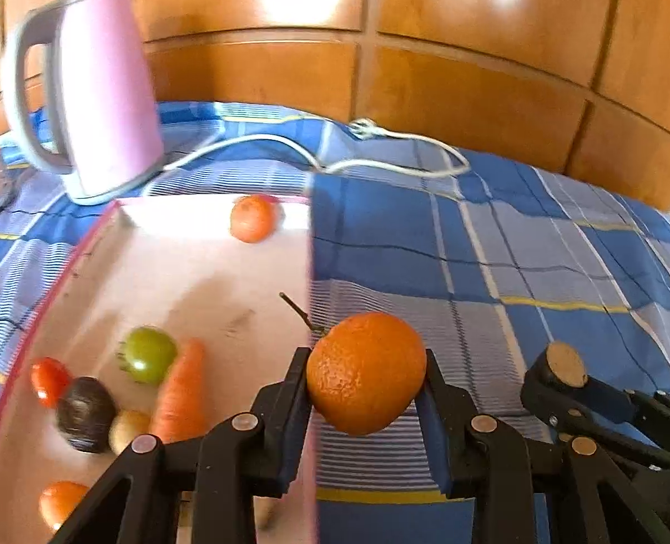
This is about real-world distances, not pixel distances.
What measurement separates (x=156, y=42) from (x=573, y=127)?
68.8cm

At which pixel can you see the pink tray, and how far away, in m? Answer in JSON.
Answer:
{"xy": [154, 269], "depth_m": 0.240}

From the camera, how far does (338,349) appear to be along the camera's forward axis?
0.322ft

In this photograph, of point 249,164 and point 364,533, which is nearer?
point 364,533

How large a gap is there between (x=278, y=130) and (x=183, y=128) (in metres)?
0.154

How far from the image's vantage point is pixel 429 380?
0.318 ft

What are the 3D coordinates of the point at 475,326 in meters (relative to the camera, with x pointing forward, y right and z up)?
(0.229, 0.101, -0.040)

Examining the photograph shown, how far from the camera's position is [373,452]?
0.515ft

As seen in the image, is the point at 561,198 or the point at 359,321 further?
the point at 561,198

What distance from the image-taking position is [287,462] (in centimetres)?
7.2

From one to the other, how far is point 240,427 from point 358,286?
181 mm

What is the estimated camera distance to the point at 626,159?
0.443 meters

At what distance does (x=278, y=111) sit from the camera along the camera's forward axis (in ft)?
1.495

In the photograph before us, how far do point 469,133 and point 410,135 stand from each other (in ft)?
0.356

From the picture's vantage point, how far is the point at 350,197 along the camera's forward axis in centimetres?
32.8

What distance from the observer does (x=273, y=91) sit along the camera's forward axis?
0.445 m

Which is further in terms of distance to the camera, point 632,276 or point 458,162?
point 458,162

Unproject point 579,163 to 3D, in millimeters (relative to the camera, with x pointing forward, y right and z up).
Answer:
(471, 432, 196)
